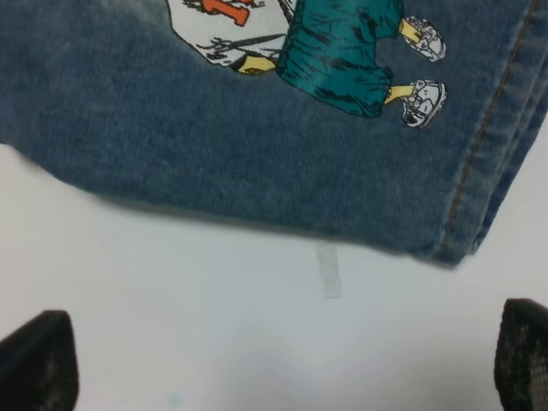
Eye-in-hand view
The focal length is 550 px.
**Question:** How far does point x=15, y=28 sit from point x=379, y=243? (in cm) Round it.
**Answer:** 19

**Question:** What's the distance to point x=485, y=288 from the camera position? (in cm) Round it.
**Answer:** 30

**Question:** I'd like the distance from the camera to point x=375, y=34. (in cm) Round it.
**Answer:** 26

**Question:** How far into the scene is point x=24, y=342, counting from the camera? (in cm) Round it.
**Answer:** 9

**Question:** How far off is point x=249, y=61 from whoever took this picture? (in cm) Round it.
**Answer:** 26

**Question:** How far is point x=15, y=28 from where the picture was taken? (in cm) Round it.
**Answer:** 24

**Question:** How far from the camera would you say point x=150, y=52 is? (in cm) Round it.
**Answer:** 25

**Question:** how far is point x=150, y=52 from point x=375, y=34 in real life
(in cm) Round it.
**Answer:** 10

